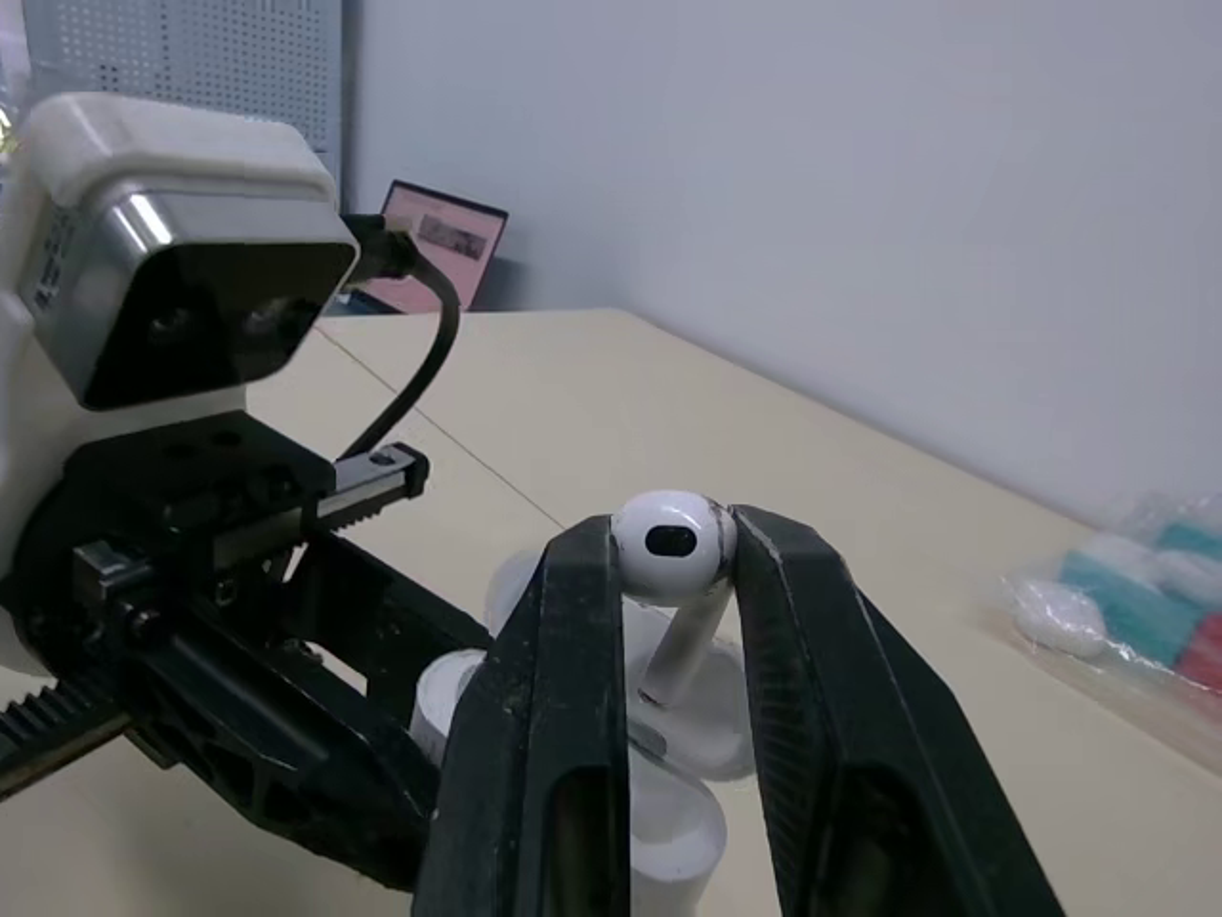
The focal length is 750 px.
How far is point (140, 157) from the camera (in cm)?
10.0
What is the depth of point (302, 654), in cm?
11.9
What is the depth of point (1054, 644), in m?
0.399
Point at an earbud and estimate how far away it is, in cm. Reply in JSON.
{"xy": [676, 539], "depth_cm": 9.5}
